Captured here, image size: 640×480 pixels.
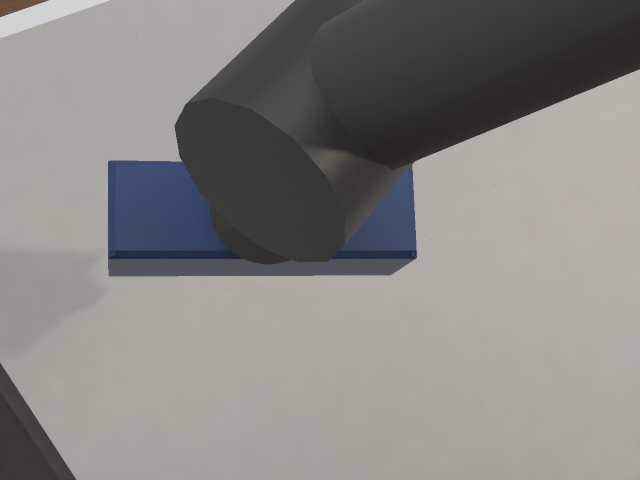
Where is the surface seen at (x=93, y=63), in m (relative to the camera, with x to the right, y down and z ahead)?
(-0.115, -0.090, 0.558)

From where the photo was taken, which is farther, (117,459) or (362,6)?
(117,459)

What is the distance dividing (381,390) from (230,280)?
0.571 ft

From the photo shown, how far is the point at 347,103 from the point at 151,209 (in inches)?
6.89

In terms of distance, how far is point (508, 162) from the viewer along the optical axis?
2.259 ft

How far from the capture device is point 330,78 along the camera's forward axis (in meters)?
0.30

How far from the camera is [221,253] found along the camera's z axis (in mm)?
452

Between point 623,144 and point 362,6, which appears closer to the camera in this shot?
point 362,6

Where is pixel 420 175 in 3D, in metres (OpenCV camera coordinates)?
(0.062, -0.040, 0.673)

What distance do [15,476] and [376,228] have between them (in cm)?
24.8

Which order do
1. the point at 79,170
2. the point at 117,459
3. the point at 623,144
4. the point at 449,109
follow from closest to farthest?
the point at 449,109
the point at 79,170
the point at 623,144
the point at 117,459

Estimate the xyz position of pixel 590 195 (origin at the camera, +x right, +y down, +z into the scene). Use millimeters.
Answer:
(180, -30, 730)

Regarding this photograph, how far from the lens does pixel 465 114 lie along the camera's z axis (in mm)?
279

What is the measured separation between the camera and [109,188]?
17.71 inches

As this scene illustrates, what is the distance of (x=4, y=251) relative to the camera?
2.023 ft

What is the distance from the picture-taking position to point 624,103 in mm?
686

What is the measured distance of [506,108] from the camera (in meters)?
0.27

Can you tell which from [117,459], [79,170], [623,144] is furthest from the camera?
[117,459]

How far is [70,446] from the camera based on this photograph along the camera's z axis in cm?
73.6

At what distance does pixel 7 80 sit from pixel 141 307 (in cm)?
18.1

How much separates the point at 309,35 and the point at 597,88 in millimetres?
401

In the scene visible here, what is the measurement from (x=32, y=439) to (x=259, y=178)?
98mm
